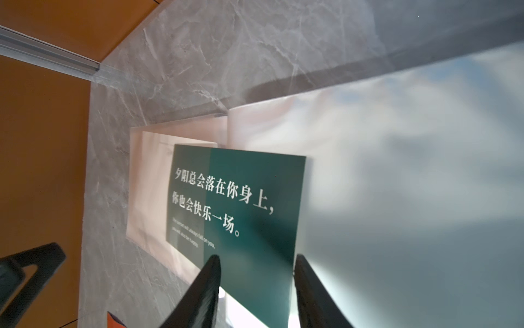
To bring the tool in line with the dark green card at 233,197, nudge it left.
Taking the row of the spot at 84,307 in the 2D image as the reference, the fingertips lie above it.
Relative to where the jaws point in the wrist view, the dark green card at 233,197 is 1.0 centimetres up.
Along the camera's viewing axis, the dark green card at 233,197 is 12.7 centimetres out.
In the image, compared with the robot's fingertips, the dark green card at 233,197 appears higher.
